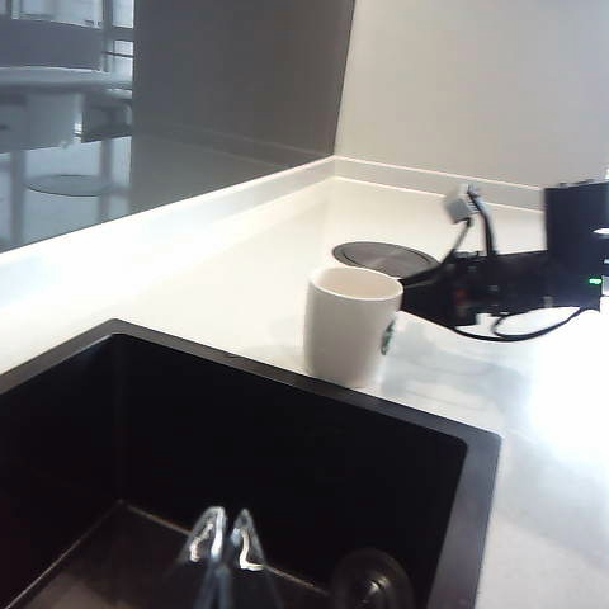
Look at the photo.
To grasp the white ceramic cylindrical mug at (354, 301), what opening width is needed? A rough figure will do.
8 centimetres

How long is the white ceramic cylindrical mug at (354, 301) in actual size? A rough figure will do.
11 centimetres

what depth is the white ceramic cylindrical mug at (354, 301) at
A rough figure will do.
50 centimetres

